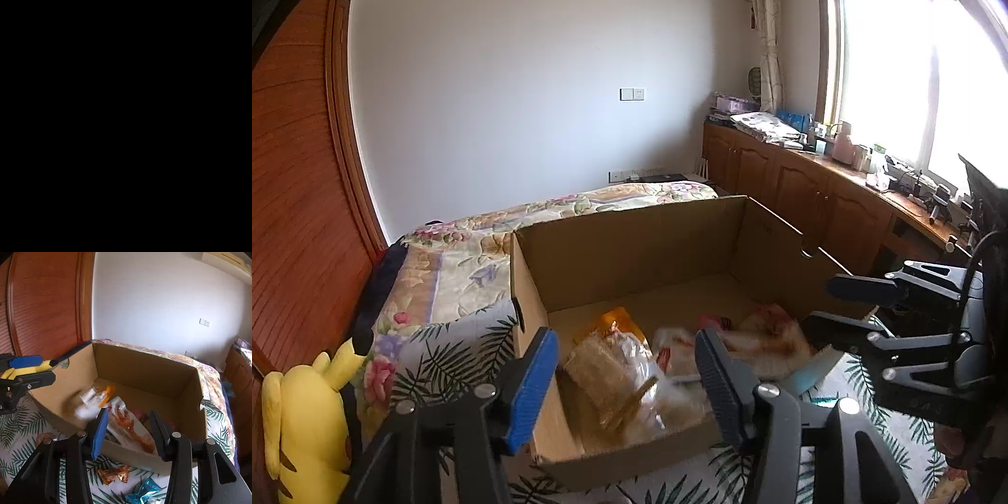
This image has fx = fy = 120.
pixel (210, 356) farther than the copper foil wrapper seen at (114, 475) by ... 1475 mm
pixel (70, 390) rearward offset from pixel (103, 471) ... 110 mm
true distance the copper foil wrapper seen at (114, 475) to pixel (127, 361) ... 275 mm
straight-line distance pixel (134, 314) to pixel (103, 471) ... 2012 mm
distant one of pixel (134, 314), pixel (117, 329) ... pixel (117, 329)
